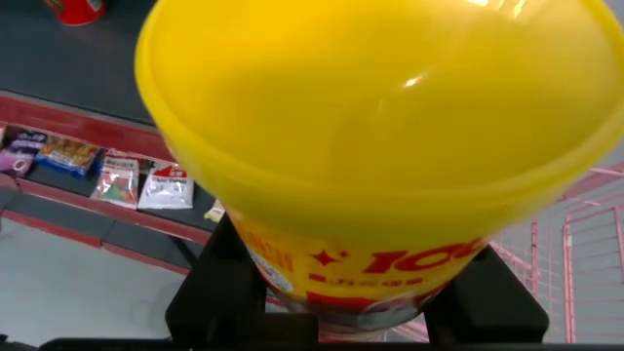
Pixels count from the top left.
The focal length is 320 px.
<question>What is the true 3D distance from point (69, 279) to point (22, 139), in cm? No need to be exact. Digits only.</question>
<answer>59</answer>
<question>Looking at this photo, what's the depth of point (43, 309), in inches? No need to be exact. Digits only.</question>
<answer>45</answer>
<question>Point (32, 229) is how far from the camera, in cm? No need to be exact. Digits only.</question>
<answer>127</answer>
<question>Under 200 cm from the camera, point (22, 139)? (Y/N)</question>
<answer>Y</answer>
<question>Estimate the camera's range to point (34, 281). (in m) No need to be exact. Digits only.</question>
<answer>1.20</answer>
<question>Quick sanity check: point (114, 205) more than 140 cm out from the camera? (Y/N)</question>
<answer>N</answer>
